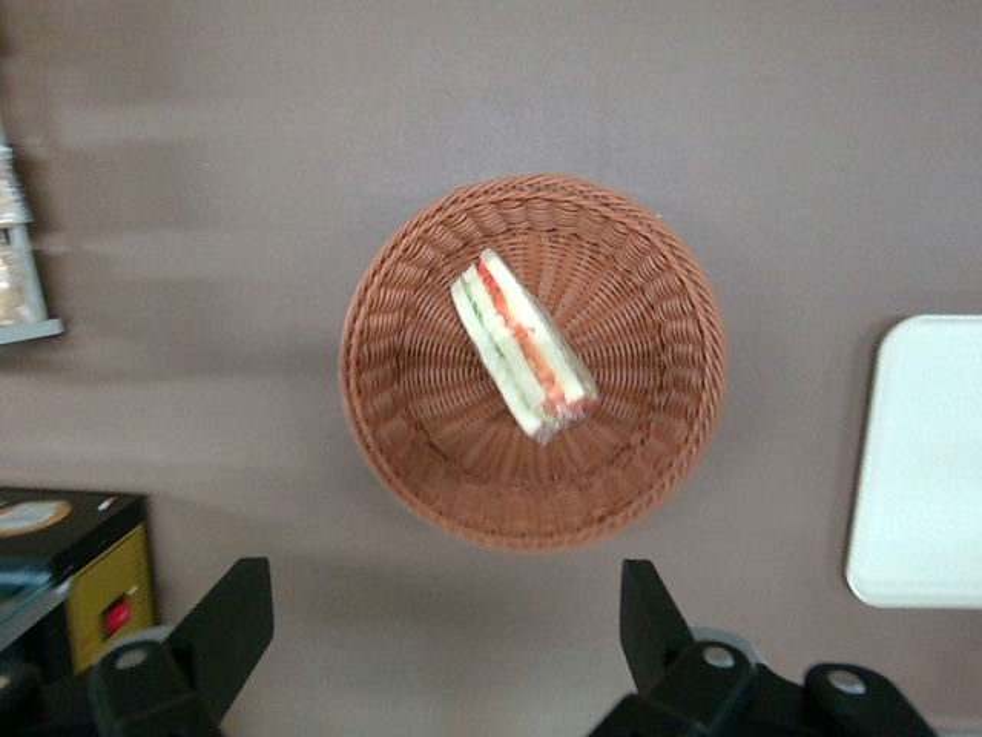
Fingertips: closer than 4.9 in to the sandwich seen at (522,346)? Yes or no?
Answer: No
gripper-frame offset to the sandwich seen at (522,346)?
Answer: 1.3 in right, 1.3 in up, 9.8 in forward
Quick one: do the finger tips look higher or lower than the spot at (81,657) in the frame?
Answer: Higher
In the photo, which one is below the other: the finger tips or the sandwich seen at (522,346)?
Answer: The finger tips
